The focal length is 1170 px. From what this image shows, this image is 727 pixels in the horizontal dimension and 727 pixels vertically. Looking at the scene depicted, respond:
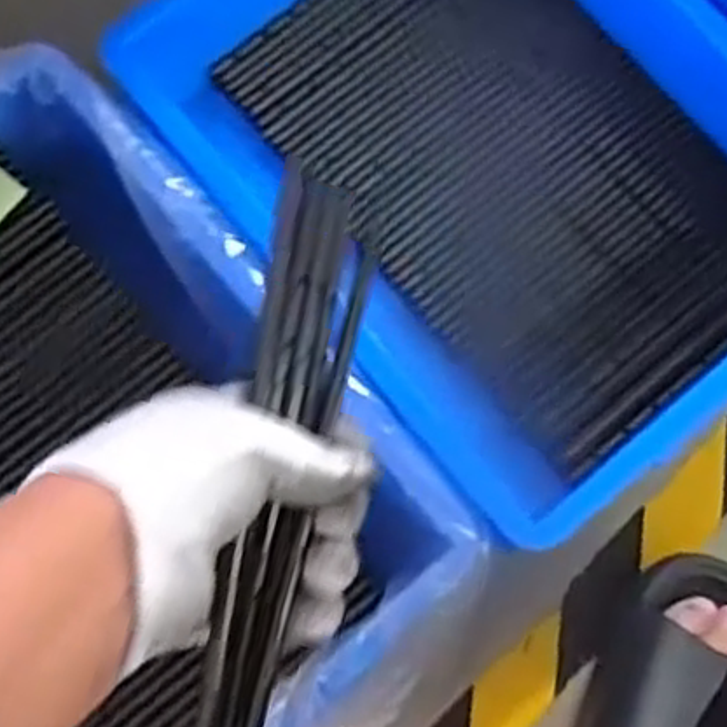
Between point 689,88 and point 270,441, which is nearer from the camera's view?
point 270,441

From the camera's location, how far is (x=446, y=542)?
63.4cm

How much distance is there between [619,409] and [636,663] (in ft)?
0.515

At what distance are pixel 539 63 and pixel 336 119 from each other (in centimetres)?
14.7

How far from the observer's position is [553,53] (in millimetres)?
803

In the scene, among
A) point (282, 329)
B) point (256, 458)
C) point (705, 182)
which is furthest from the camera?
point (705, 182)

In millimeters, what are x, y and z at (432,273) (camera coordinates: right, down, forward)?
(46, -60, 770)

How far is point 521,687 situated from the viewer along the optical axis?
723mm

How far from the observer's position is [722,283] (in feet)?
2.414

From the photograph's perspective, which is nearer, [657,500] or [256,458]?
[256,458]

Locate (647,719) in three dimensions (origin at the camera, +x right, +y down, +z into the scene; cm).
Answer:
(15.2, 19.0, 62.1)

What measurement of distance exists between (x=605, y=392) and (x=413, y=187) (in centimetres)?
19.2

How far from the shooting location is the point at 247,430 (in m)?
0.374

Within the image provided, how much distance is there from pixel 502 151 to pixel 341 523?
0.442 m

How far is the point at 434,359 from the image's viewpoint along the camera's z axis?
729 mm

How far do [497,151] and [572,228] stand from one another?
0.076 m

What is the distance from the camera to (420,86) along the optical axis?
802mm

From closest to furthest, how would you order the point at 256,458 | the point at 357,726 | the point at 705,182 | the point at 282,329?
the point at 256,458, the point at 282,329, the point at 357,726, the point at 705,182

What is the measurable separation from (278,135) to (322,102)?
0.126 ft

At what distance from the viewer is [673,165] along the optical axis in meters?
0.774

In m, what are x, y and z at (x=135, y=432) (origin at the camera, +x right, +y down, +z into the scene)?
(-0.068, 0.021, 0.357)

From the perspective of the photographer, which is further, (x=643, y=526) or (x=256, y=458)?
(x=643, y=526)

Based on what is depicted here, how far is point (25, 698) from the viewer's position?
31.6cm
